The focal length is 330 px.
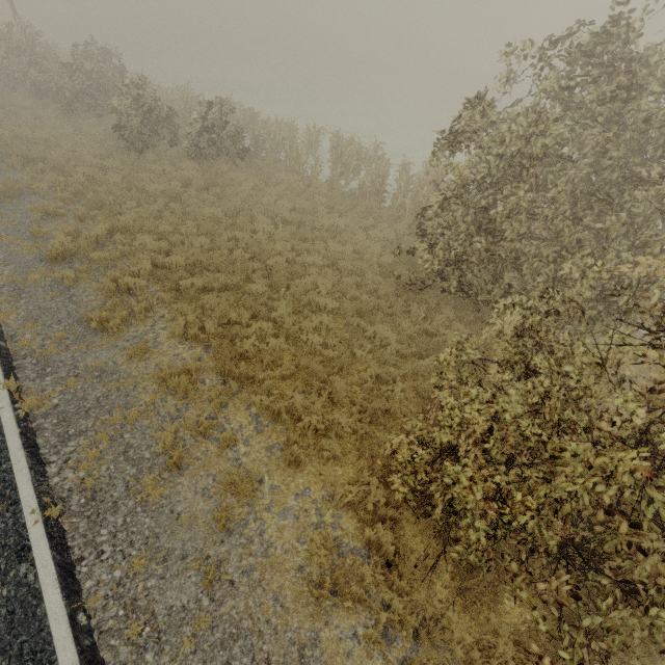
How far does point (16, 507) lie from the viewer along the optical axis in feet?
16.0

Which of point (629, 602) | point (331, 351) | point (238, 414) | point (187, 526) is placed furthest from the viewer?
point (331, 351)

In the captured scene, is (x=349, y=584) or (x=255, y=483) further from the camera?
(x=255, y=483)

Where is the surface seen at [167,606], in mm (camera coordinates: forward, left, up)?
(4418, 2188, -3638)

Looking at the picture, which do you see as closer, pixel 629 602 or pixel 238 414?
pixel 629 602

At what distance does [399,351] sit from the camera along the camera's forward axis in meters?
8.37

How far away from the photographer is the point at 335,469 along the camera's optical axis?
6.18m

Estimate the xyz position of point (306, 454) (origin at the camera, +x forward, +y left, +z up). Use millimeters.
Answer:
(6273, 500, -2304)

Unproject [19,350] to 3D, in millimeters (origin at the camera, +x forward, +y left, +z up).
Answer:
(7062, 6654, -386)

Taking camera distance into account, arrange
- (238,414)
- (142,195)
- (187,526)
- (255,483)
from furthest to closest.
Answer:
1. (142,195)
2. (238,414)
3. (255,483)
4. (187,526)

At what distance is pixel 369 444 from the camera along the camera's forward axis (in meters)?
6.23

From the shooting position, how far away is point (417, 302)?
10.0m

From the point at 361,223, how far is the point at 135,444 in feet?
33.4

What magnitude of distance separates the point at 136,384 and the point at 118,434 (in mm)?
1124

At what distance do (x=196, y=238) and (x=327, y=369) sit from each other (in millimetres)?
7096

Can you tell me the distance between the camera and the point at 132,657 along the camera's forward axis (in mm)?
4031

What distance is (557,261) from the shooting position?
7.33 metres

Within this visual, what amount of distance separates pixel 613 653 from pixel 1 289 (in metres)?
13.8

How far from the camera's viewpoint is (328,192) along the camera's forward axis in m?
15.0

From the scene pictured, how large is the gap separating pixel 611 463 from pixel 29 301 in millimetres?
11308

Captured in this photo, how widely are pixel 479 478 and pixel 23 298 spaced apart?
10621 mm

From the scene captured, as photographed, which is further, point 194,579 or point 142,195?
point 142,195

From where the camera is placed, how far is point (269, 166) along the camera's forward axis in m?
16.5
